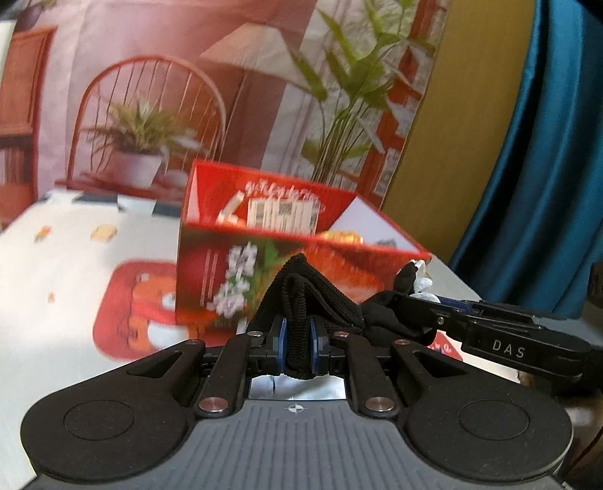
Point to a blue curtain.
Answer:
(547, 151)

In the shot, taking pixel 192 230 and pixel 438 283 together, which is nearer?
pixel 192 230

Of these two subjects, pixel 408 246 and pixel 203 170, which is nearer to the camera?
pixel 408 246

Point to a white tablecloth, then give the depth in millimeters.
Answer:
(67, 264), 290 millimeters

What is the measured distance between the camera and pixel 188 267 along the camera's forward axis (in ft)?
0.82

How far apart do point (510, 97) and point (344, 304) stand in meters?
0.89

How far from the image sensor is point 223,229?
9.52 inches

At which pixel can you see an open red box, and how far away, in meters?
(264,248), 0.263 meters

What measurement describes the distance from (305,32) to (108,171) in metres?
0.61

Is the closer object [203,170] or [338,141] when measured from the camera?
[203,170]

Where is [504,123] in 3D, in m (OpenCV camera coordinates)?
(0.626, -0.386, 0.602)

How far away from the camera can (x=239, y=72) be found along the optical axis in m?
0.56

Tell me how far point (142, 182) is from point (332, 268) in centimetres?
58.9

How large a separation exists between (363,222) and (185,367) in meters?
0.44

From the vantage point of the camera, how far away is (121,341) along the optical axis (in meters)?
0.24

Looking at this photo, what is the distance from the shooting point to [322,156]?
2.403 ft

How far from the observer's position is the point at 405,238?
392mm

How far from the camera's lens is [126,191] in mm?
637

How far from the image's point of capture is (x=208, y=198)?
44.4 cm

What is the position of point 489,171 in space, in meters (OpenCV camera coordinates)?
(0.587, -0.245, 0.678)
